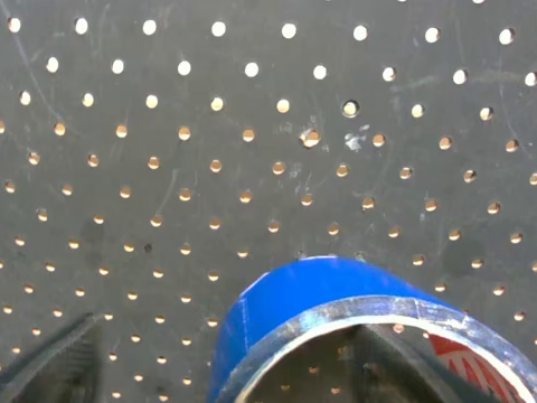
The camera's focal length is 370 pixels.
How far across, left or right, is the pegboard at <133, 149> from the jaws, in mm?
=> left 39 millimeters
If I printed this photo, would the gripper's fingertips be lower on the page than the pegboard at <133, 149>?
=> yes
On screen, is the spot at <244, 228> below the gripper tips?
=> no
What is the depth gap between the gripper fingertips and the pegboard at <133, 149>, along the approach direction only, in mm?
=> ~71 millimeters
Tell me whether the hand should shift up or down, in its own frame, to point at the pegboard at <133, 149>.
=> up
